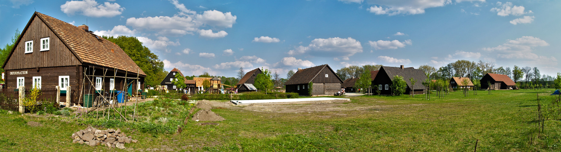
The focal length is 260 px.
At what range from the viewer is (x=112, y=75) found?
2120 centimetres

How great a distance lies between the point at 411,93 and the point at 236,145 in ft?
127

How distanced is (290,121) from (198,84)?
61.9 metres

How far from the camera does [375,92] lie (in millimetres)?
44594

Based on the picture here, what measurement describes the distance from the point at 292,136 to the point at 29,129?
8.40m

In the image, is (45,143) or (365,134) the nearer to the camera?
(45,143)

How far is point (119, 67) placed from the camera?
20.7 meters

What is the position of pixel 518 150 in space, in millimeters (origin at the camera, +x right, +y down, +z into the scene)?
(6332, 1971, 6840)

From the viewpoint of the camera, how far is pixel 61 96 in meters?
17.0

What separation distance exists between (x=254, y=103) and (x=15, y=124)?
1774 cm

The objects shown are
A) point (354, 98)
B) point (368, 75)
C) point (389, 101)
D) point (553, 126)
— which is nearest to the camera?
point (553, 126)

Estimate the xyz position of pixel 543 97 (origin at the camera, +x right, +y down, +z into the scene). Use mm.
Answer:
(24545, 1971, 24062)

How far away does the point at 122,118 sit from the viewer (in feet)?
33.6

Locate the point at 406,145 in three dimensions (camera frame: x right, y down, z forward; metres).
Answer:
(3.78, 2.08, 7.71)

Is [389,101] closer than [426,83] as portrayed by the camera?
Yes

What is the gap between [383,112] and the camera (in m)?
16.4

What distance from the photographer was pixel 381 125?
11.0m

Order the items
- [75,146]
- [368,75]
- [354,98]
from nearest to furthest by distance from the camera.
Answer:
1. [75,146]
2. [354,98]
3. [368,75]

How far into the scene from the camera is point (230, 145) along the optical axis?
7727 mm

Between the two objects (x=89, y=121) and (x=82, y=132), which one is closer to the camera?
(x=82, y=132)

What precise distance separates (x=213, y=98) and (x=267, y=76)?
35.1ft

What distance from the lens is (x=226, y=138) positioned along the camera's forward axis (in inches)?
337

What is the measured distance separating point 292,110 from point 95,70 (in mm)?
13640
